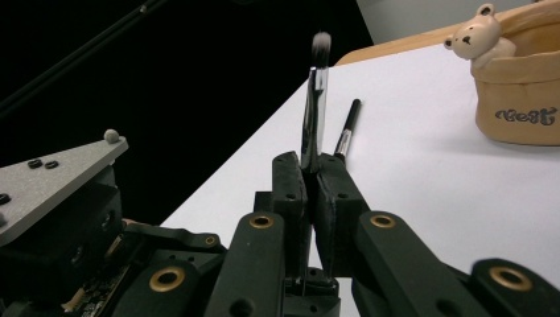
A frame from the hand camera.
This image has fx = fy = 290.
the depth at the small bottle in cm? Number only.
no small bottle in view
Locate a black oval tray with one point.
not in frame
